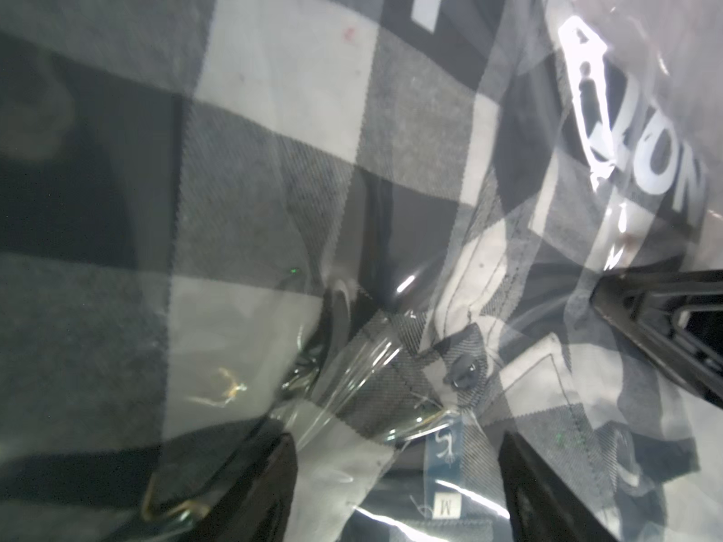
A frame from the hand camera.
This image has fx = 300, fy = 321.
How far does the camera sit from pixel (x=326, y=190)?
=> 3.6 inches.
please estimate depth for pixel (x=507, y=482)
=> 3.3 inches.
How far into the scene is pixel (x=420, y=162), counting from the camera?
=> 3.8 inches.
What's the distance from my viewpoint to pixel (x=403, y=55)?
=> 3.5 inches.
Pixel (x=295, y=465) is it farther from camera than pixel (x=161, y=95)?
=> Yes.
